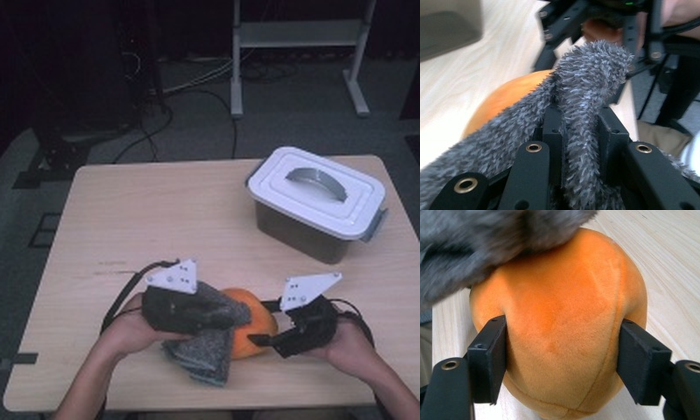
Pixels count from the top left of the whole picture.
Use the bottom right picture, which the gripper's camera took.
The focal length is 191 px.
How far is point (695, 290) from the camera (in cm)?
22.0
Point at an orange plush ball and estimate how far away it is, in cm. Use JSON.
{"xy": [561, 327], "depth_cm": 8.1}
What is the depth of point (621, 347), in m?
0.08
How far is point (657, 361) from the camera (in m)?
0.07
